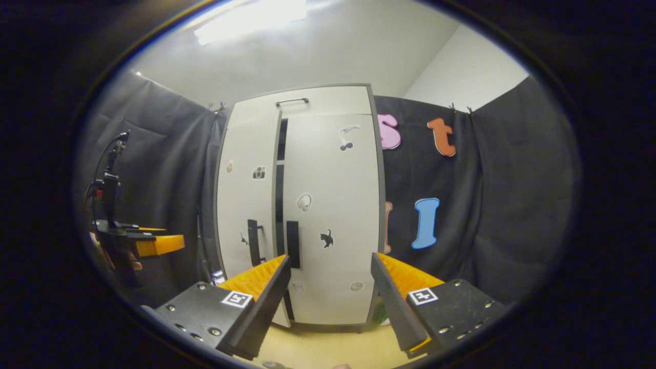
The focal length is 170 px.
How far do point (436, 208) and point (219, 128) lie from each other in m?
1.423

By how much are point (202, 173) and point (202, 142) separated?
224 millimetres

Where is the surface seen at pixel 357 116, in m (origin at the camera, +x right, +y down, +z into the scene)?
(0.090, -0.251, 0.457)

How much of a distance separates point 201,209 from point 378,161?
3.065 feet

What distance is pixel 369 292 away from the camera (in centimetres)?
39.6

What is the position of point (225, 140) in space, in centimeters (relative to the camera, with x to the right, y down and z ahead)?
(-35.6, -19.0, 46.7)

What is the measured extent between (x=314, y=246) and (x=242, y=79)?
2355 millimetres

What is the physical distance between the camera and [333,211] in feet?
1.410

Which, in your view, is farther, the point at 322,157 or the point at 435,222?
the point at 435,222

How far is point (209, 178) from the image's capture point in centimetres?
76.4

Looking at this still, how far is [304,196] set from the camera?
44.0 centimetres

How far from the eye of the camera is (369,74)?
1.611 meters

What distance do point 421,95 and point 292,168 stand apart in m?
2.045

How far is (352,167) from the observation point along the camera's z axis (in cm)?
43.9

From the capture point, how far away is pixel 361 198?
0.429 meters

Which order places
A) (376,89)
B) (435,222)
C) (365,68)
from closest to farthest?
1. (435,222)
2. (365,68)
3. (376,89)

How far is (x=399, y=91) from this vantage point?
1919 millimetres

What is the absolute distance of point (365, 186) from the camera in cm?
43.1

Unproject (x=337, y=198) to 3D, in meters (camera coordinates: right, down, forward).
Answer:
(0.023, 0.029, 0.433)

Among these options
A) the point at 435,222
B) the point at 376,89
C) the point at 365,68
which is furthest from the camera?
the point at 376,89

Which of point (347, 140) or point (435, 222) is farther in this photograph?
point (435, 222)

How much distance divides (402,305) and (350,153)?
0.426 meters

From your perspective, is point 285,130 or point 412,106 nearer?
point 285,130
